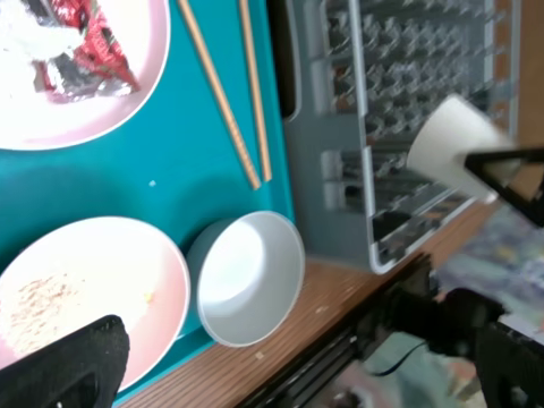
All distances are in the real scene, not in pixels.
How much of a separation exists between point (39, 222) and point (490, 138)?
35.0 cm

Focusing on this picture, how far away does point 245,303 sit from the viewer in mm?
366

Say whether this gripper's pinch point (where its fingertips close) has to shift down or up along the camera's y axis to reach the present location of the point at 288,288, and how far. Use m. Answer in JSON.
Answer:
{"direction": "down", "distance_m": 0.052}

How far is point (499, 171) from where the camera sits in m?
0.28

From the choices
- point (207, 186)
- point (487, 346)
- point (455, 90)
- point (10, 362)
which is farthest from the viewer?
point (455, 90)

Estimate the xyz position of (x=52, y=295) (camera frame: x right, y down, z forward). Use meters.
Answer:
(-0.145, 0.061, 0.255)

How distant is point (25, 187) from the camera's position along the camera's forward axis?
0.823 feet

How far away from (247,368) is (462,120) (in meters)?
0.33

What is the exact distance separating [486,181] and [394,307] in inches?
11.00

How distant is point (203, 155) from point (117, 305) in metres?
0.14

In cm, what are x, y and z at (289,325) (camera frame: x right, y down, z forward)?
(2.1, 14.4, 43.5)

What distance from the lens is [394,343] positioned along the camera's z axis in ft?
1.83

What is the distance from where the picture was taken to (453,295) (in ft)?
1.52

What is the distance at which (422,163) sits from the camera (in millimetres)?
323

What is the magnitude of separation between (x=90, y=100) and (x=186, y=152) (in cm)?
8.3

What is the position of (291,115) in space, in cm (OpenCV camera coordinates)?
(2.1, -9.1, 37.7)

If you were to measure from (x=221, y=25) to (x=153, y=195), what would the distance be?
0.16 metres

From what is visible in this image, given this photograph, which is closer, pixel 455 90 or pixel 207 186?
pixel 207 186

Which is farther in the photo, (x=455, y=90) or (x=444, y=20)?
(x=455, y=90)

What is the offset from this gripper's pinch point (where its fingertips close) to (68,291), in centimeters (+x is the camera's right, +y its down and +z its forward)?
(-14.5, 2.6, 16.6)

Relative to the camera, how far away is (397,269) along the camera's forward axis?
0.59 metres

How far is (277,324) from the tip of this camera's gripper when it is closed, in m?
0.27

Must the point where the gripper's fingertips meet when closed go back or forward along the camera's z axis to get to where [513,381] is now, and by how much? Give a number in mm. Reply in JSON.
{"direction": "back", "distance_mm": 20}

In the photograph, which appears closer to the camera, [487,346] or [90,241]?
[487,346]

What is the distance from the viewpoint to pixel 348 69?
32.1 cm

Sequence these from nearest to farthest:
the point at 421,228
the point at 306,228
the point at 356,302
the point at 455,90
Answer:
the point at 306,228
the point at 421,228
the point at 356,302
the point at 455,90

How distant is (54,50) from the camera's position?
240 millimetres
